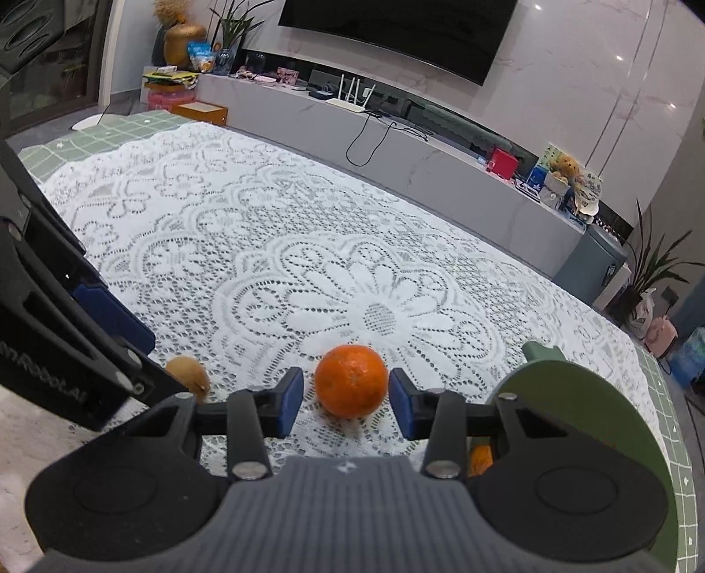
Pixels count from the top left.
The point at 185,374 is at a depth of 0.16 metres.
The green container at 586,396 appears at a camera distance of 0.17 metres.
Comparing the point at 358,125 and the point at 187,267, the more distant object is the point at 358,125.
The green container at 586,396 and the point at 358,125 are 1.61 metres apart.
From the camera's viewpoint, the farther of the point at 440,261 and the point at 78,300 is the point at 440,261.
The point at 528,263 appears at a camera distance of 1.53 metres.
